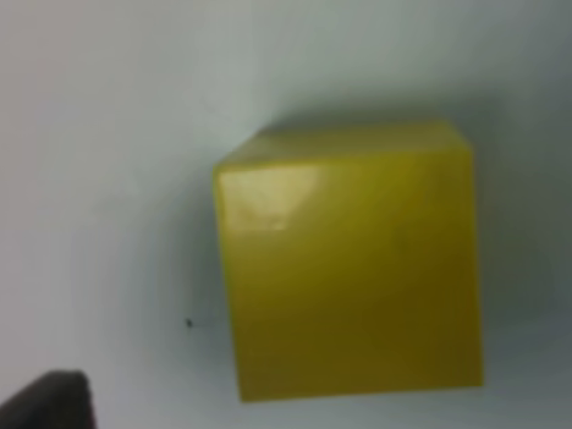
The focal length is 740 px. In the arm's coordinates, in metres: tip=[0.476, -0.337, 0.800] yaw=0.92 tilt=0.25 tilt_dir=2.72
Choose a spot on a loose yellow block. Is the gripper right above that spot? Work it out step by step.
Loose yellow block: at (350, 263)
Going straight down, the gripper lands at: (367, 394)
Error right in the picture ≈ -0.003 m
Error up in the picture ≈ 0.022 m
Picture right, in the arm's axes = (cos(yaw), sin(yaw)) = (cos(0.92), sin(0.92)) = (0.606, 0.796)
Picture up, in the arm's axes = (-sin(yaw), cos(yaw)) = (-0.796, 0.606)
Move = error right · picture right + error up · picture up = -0.003 · (0.606, 0.796) + 0.022 · (-0.796, 0.606) = (-0.019, 0.011) m
Target = tip + move = (0.476, -0.337) + (-0.019, 0.011) = (0.457, -0.326) m
Distance to move = √((-0.019)² + 0.011²) = 0.022 m
Lined up (within 0.02 m)? 0.022 ≥ 0.02, so no
